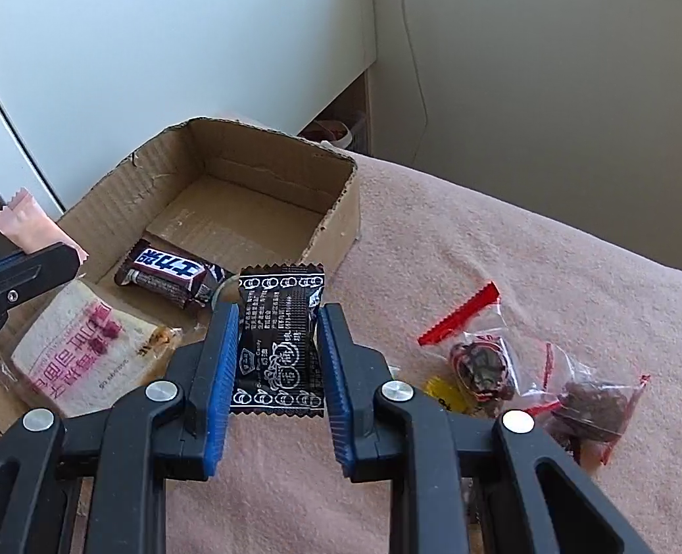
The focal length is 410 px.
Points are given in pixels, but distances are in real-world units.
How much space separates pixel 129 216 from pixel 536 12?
621 mm

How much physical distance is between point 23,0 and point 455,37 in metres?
0.623

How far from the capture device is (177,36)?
1.058 ft

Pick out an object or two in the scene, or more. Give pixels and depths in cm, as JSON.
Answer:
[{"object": "box", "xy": [336, 217], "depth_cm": 22.9}, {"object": "black candy packet", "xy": [280, 342], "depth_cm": 11.5}, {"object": "pink packet", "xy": [27, 224], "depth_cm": 13.8}]

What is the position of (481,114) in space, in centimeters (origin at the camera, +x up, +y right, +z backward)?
(27.9, 26.3, -66.1)

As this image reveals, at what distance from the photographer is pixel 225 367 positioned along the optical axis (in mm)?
92

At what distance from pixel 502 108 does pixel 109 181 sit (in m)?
0.629

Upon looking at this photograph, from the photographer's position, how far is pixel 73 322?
0.213 metres

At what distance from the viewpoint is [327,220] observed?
0.219 metres

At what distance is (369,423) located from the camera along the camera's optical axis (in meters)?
0.077

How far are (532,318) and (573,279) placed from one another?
0.050m

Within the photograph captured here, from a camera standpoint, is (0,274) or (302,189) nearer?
(0,274)

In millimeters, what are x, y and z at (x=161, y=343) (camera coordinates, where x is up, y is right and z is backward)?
(-38, -95, -202)

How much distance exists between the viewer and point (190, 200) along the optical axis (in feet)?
1.049

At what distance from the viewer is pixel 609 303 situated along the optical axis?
24.6 cm

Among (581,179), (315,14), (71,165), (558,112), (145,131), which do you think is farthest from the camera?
(581,179)

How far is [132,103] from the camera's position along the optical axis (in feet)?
1.041

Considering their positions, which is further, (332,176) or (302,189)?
(302,189)
